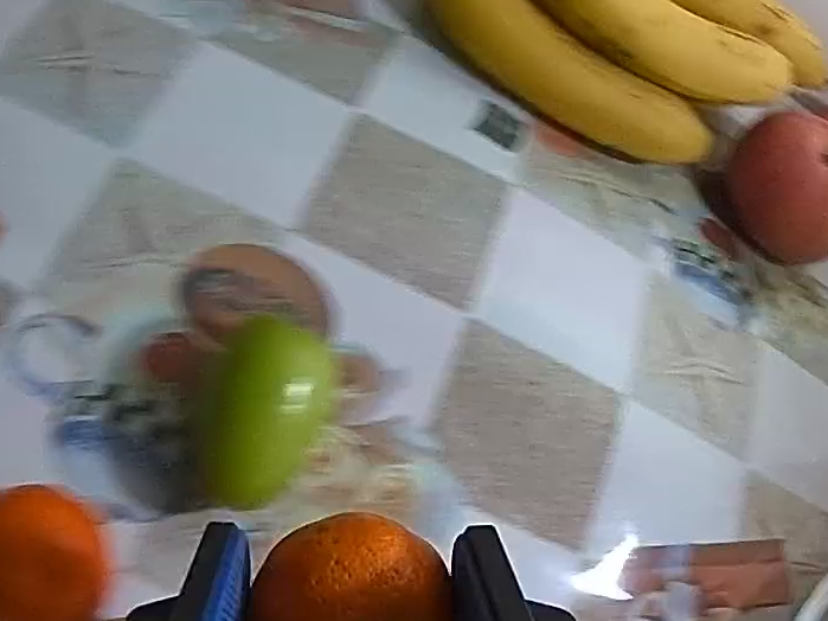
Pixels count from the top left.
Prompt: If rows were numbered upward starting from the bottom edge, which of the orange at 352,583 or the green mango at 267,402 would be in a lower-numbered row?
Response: the orange

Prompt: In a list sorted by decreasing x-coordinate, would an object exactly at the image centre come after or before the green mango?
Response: before

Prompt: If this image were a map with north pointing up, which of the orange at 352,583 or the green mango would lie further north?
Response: the green mango

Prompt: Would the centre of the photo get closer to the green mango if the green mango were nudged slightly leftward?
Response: no

